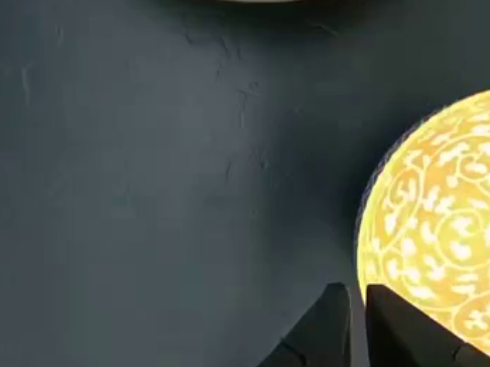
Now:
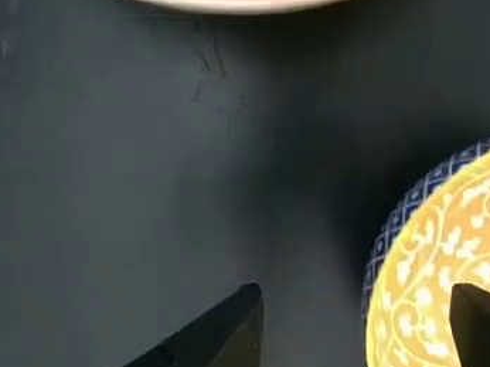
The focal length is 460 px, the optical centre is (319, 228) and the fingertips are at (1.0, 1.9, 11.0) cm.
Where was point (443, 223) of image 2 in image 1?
[424, 182]
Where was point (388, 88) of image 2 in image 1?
[377, 71]
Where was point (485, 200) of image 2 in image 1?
[458, 162]
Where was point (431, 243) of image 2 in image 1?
[413, 199]
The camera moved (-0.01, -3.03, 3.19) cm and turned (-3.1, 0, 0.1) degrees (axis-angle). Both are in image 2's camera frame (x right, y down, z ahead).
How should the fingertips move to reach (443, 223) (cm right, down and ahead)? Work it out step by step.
Match in image 1: (424, 182)
Lens distortion: small
Corrected for the turn = (424, 182) rotated by (3.1, 0, -0.1) degrees = (425, 157)
Shift in y = 157 - 223 = -66 px
Pixels from centre = 157 - 228 = -71 px
Depth = (focal length * move down - pixels from centre * move ahead) / shift = (460 * (-3.03) - (-71) * 3.19) / (-66) = (-1393.8 - (-226.49)) / (-66) = -1167.31 / (-66) = 17.7 cm
Right of the camera = (x - centre x) * depth / focal length = (443 - 319) * 17.7 / 460 = 4.8 cm
Down from the camera = (y - centre y) * depth / focal length = (223 - 228) * 17.7 / 460 = -0.2 cm
Offset = (right, down, depth) - fingertips = (4.8, -0.2, 17.7) - (1.0, 1.9, 11.0) = (3.8, -2.1, 6.7) cm
Between the fingers? no
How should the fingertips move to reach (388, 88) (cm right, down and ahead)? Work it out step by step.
Match in image 1: (377, 71)
Lens distortion: small
Corrected for the turn = (377, 71) rotated by (3.1, 0, -0.1) degrees = (378, 43)
Shift in y = 43 - 88 = -45 px
Pixels from centre = 43 - 228 = -185 px
Depth = (focal length * move down - pixels from centre * move ahead) / shift = (460 * (-3.03) - (-185) * 3.19) / (-45) = (-1393.8 - (-590.15)) / (-45) = -803.65 / (-45) = 17.9 cm
Right of the camera = (x - centre x) * depth / focal length = (388 - 319) * 17.9 / 460 = 2.7 cm
Down from the camera = (y - centre y) * depth / focal length = (88 - 228) * 17.9 / 460 = -5.4 cm
Offset = (right, down, depth) - fingertips = (2.7, -5.4, 17.9) - (1.0, 1.9, 11.0) = (1.7, -7.3, 6.9) cm
Between the fingers? no
